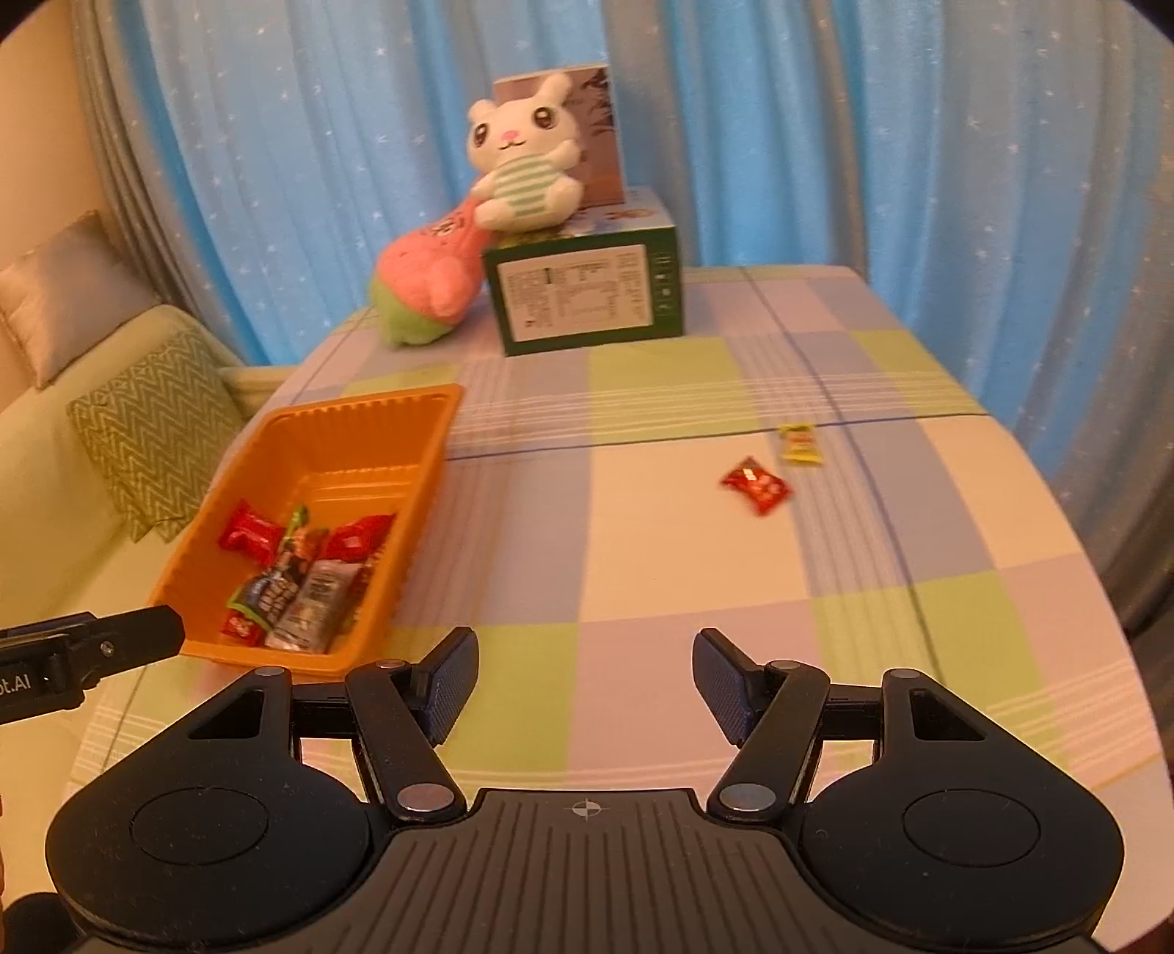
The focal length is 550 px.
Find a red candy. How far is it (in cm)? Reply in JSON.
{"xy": [752, 478], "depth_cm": 38.7}
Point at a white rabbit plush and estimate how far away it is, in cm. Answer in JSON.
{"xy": [523, 144], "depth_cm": 47.9}
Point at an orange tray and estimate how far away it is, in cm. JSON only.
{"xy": [348, 459], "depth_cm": 48.2}
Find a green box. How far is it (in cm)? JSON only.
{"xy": [596, 279], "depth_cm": 53.9}
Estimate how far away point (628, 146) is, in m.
0.663
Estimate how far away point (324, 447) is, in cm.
47.8
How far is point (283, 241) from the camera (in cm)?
104.3
